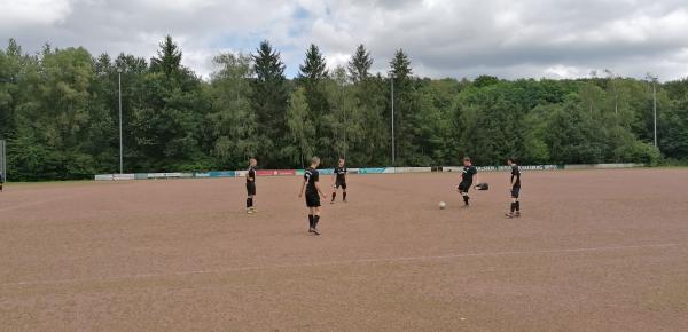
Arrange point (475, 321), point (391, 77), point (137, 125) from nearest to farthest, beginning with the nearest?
1. point (475, 321)
2. point (137, 125)
3. point (391, 77)

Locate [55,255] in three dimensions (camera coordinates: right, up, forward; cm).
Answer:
(-531, -166, 973)

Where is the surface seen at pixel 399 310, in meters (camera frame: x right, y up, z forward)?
(0.63, -1.64, 5.98)

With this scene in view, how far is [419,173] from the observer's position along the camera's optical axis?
192 ft

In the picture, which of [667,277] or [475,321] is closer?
[475,321]

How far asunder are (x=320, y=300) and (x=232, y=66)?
59.7 metres

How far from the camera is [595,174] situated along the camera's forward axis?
155 feet

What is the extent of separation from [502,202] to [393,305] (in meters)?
14.7

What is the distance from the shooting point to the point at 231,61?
63281 millimetres

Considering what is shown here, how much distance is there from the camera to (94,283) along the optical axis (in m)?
7.48

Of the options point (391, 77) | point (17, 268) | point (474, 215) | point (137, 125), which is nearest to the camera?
point (17, 268)

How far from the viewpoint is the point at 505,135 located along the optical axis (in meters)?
71.4

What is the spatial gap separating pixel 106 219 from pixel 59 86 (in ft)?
161

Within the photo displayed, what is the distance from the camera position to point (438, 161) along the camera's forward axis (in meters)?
70.1

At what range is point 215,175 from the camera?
58250mm

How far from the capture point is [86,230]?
1328 cm

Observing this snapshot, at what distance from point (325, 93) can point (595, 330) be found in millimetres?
61404

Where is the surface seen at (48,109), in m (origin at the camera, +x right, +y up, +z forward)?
(-32.98, 6.34, 59.06)

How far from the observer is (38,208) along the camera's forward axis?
19875mm

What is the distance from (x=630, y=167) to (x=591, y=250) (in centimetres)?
6877

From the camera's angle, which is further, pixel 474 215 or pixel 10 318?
pixel 474 215

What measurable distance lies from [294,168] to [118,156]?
19727 millimetres

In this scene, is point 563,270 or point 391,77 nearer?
point 563,270
